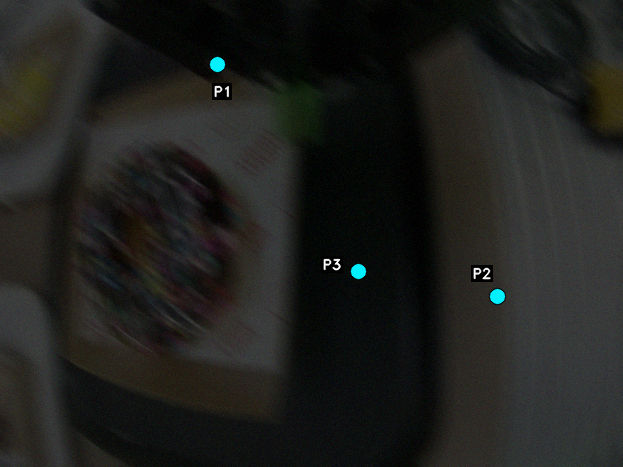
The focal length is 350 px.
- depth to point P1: 10cm
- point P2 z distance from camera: 17cm
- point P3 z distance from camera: 18cm
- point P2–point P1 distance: 17cm
